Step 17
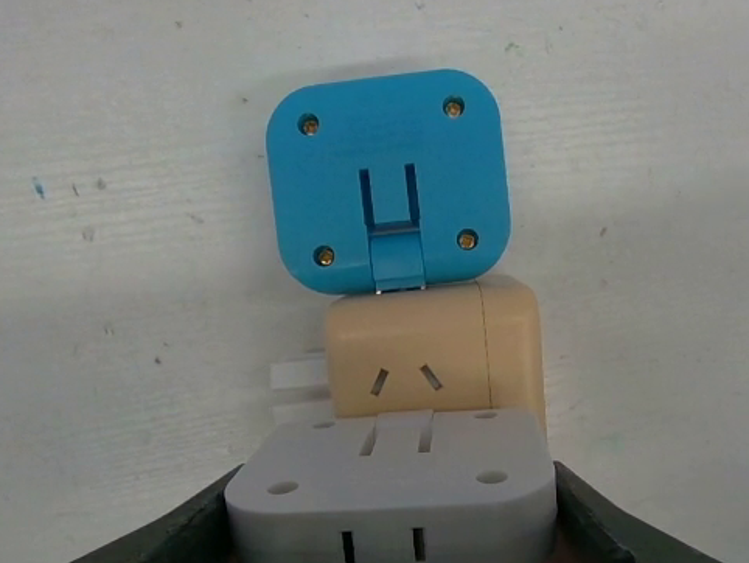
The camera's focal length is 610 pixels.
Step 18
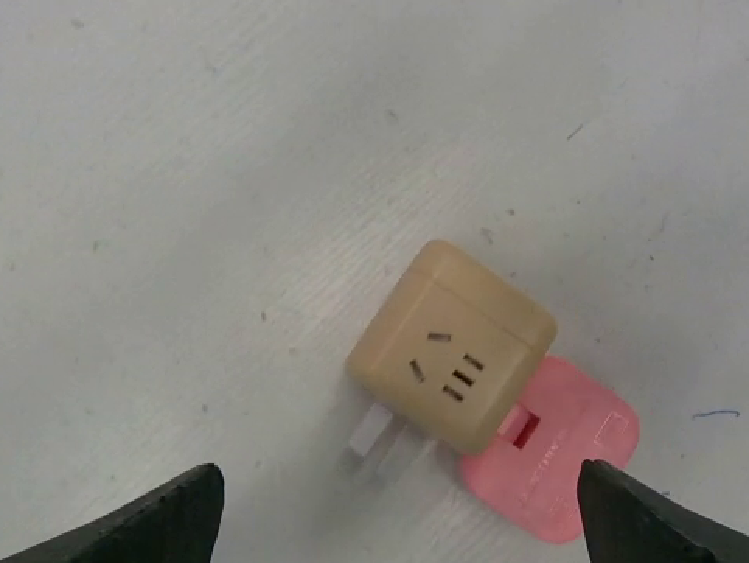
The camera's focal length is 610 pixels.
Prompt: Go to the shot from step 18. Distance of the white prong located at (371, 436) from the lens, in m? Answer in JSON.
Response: {"value_m": 0.255}

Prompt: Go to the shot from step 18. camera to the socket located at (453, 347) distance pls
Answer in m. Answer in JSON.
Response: {"value_m": 0.204}

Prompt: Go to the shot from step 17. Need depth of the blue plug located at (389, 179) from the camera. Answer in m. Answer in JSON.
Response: {"value_m": 0.163}

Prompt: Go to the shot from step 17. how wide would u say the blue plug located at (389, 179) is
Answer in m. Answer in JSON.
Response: {"value_m": 0.063}

